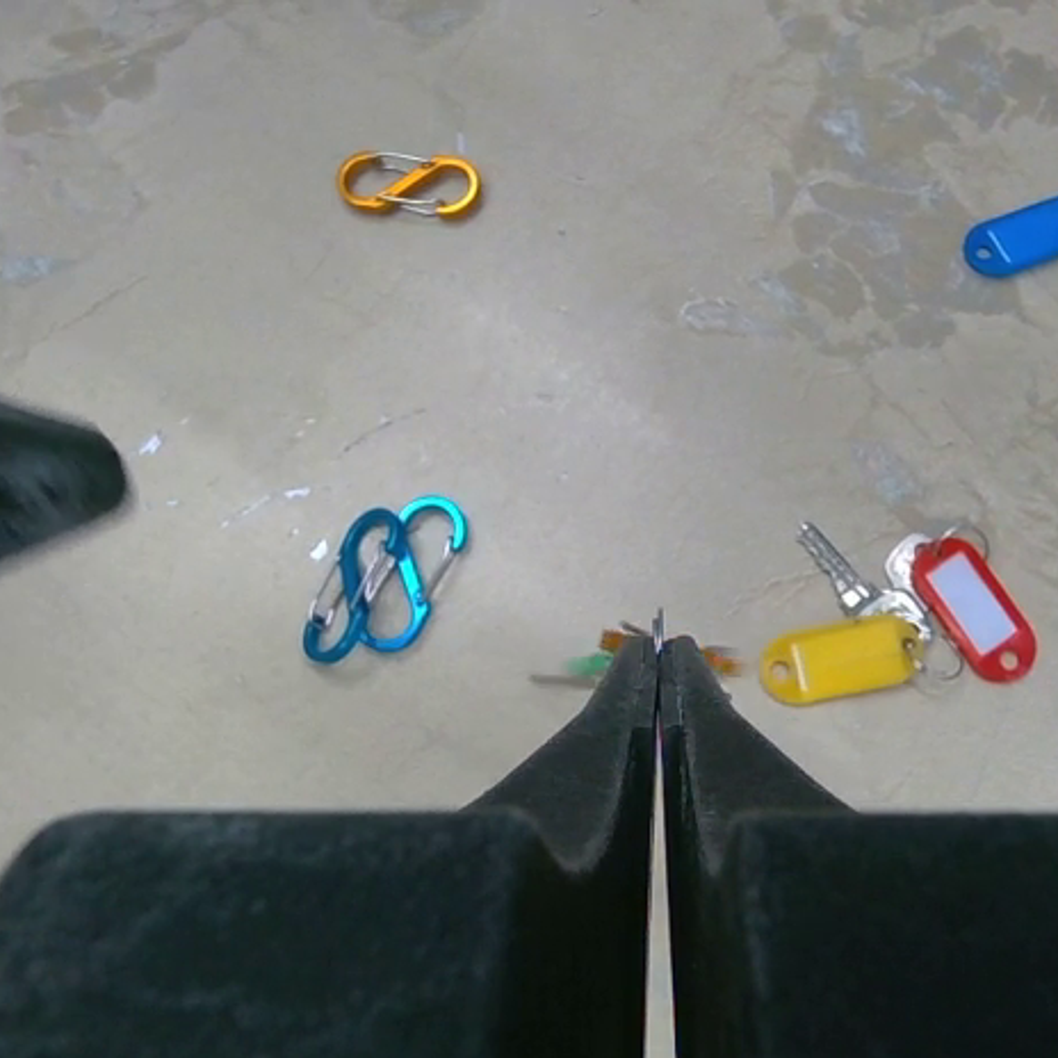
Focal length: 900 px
To drag a cursor across this photo from the orange clip at (425, 172) to the yellow-tagged key at (856, 655), which way would you move the mouse, right or left?
Right.

With y pointing up, when moving the mouse from the yellow-tagged key at (856, 655) to the orange clip at (425, 172), is the vertical offset negative or positive?
Positive.

